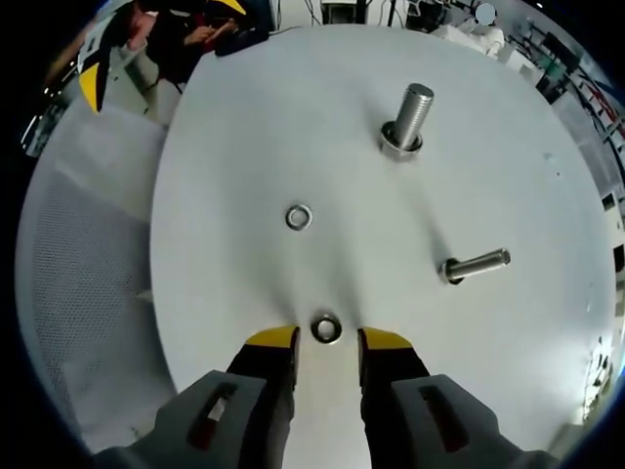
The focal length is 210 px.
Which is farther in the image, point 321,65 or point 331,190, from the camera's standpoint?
point 321,65

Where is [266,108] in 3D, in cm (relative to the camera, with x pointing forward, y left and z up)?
(17.9, 5.6, 13.5)

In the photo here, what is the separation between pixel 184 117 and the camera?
0.625ft

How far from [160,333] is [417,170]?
256 mm

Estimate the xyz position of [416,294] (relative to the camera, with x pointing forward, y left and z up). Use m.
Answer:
(0.127, -0.066, -0.037)

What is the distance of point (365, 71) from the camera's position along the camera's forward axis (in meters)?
0.197

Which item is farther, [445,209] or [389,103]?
[389,103]

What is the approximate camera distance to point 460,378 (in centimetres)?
10.6

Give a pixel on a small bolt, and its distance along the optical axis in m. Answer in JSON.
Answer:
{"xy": [476, 265], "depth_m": 0.094}

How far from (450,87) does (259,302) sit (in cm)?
35.7

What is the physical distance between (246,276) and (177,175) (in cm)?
13.0

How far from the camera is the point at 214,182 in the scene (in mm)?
156

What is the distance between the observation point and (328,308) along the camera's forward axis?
127 millimetres

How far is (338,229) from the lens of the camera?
14.1 cm

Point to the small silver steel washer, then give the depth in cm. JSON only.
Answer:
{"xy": [327, 327], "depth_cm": 12.3}

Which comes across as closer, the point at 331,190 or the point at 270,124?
the point at 331,190

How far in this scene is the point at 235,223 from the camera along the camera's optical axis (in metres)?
0.145

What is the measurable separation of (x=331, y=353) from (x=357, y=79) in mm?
276

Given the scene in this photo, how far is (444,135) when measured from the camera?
0.164 metres
